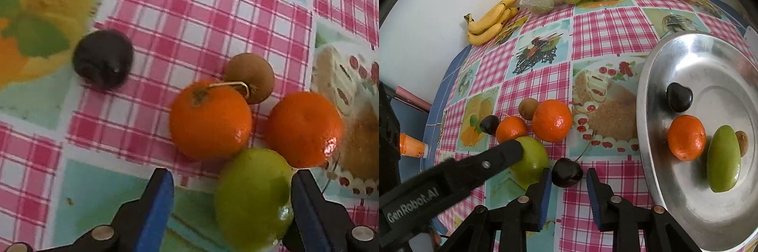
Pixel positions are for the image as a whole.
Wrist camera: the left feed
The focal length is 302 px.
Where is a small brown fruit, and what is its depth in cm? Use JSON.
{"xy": [249, 70], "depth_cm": 14.7}
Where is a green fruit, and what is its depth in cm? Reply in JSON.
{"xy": [254, 202], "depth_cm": 12.2}
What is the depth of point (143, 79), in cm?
14.8
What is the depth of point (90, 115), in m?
0.13
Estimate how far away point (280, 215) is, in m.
0.12
